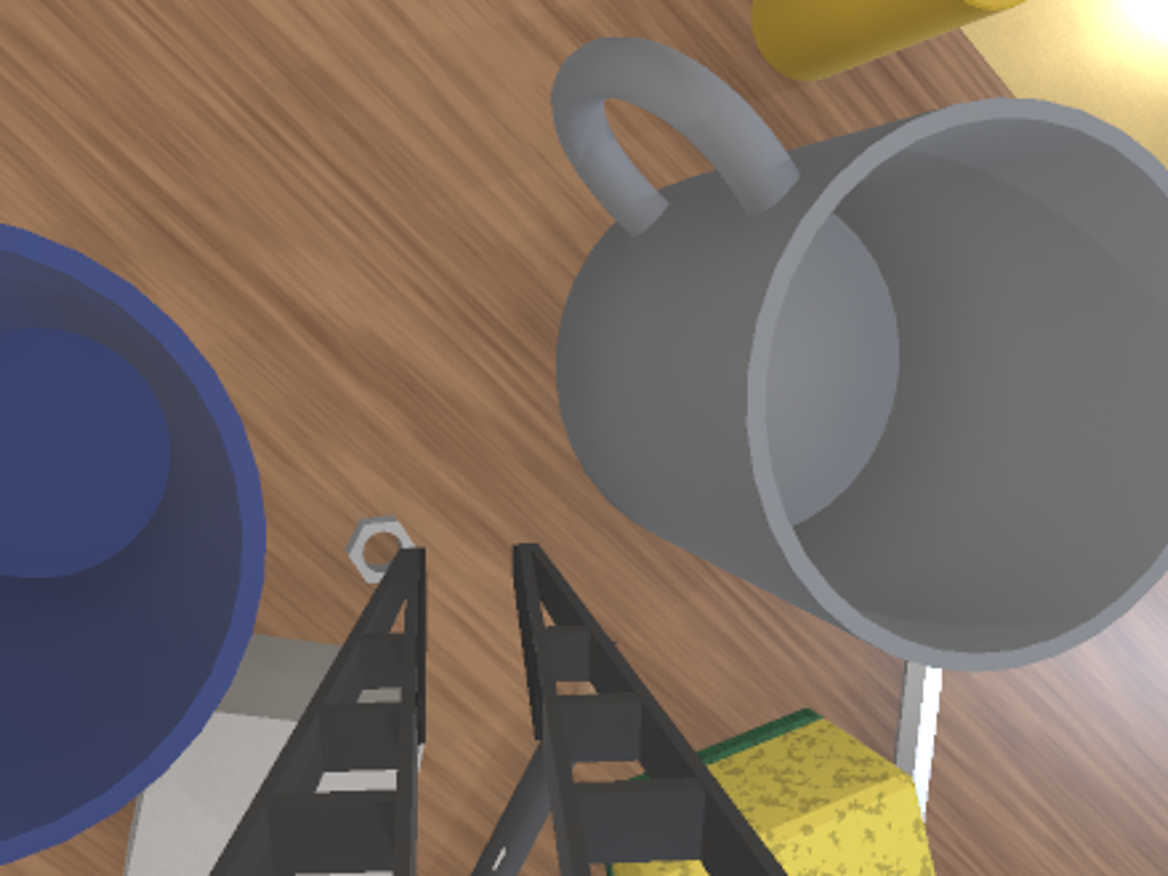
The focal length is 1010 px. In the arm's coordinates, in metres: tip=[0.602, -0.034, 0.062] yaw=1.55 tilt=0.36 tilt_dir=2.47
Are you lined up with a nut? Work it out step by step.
Nut: pixel (365, 533)
Going straight down, the gripper lands at: (408, 503)
Offset right in the picture ≈ -0.011 m
Offset up in the picture ≈ -0.005 m
Picture right, in the arm's axes = (cos(yaw), sin(yaw)) = (cos(1.55), sin(1.55)) = (0.021, 1.000)
Picture up, in the arm's axes = (-sin(yaw), cos(yaw)) = (-1.000, 0.021)
Move = offset right × picture right + offset up × picture up = -0.011 × (0.021, 1.000) + (-0.005) × (-1.000, 0.021) = (0.005, -0.011) m
New position = tip + move = (0.602, -0.034) + (0.005, -0.011) = (0.607, -0.045) m
Length of the move = √(0.005² + (-0.011)²) = 0.012 m
Lined up (within 0.02 m)? 0.012 < 0.02, so yes
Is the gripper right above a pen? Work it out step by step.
Pen: pixel (522, 816)
Going straight down, the gripper lands at: (408, 503)
Offset right in the picture ≈ 0.021 m
Offset up in the picture ≈ -0.072 m
Picture right, in the arm's axes = (cos(yaw), sin(yaw)) = (cos(1.55), sin(1.55)) = (0.021, 1.000)
Picture up, in the arm's axes = (-sin(yaw), cos(yaw)) = (-1.000, 0.021)
Move = offset right × picture right + offset up × picture up = 0.021 × (0.021, 1.000) + (-0.072) × (-1.000, 0.021) = (0.072, 0.019) m
New position = tip + move = (0.602, -0.034) + (0.072, 0.019) = (0.674, -0.015) m
Length of the move = √(0.072² + 0.019²) = 0.074 m
Lined up (within 0.02 m)? 0.074 ≥ 0.02, so no
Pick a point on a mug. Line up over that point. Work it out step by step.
Mug: pixel (911, 360)
Going straight down, the gripper lands at: (408, 503)
Offset right in the picture ≈ 0.120 m
Offset up in the picture ≈ 0.026 m
Picture right, in the arm's axes = (cos(yaw), sin(yaw)) = (cos(1.55), sin(1.55)) = (0.021, 1.000)
Picture up, in the arm's axes = (-sin(yaw), cos(yaw)) = (-1.000, 0.021)
Move = offset right × picture right + offset up × picture up = 0.120 × (0.021, 1.000) + 0.026 × (-1.000, 0.021) = (-0.023, 0.121) m
New position = tip + move = (0.602, -0.034) + (-0.023, 0.121) = (0.579, 0.087) m
Length of the move = √((-0.023)² + 0.121²) = 0.123 m
Lined up to begin with (within 0.02 m)? 0.123 ≥ 0.02, so no
